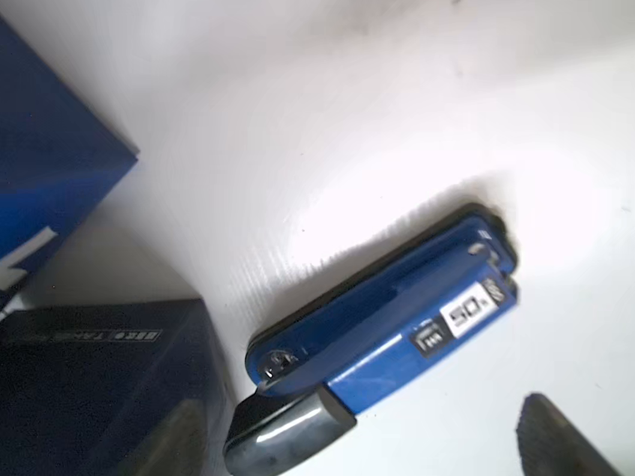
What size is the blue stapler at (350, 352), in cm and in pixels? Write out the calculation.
Real span ≈ 15.0 cm
Endpoints: (229, 431), (512, 248)
Apparent span = √((512 - 229)² + (431 - 248)²) = 337 px
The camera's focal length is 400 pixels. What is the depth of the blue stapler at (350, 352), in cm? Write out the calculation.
Distance = focal length · real span / apparent span = 400 · 15.0 / 337 = 17.8 cm
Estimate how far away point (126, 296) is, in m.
0.221
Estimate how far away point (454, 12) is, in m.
0.152
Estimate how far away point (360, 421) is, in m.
0.236
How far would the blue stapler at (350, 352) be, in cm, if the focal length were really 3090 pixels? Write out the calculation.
Distance = focal length · real span / apparent span = 3090 · 15.0 / 337 = 137.5 cm
